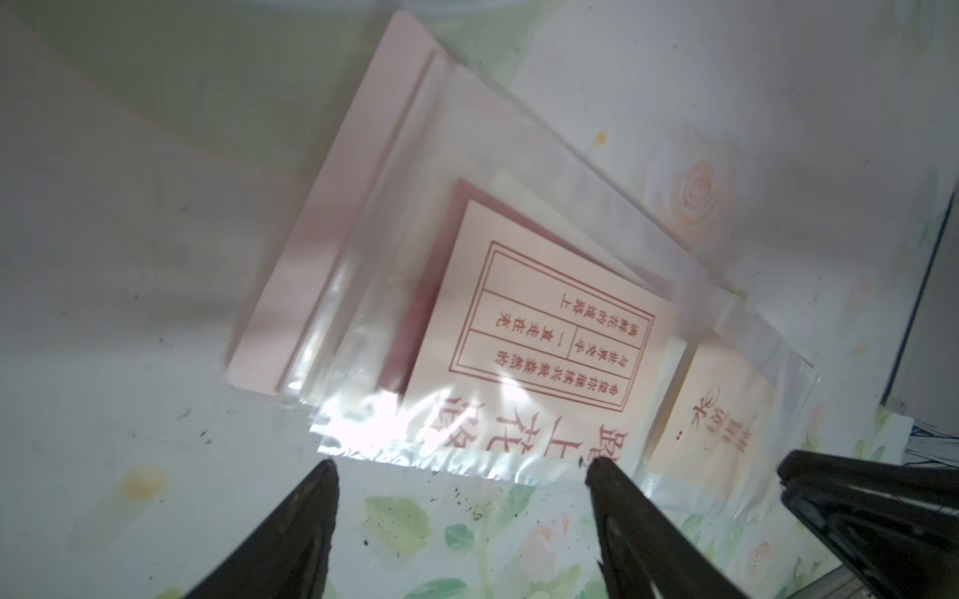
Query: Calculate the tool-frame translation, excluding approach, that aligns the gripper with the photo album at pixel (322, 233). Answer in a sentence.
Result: In the gripper's frame, pointing the fingers straight at the photo album at pixel (322, 233) calls for a shift of 5.6 centimetres to the left and 4.8 centimetres up.
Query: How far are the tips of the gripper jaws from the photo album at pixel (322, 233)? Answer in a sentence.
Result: From the fingertips, the distance to the photo album at pixel (322, 233) comes to 9.6 centimetres.
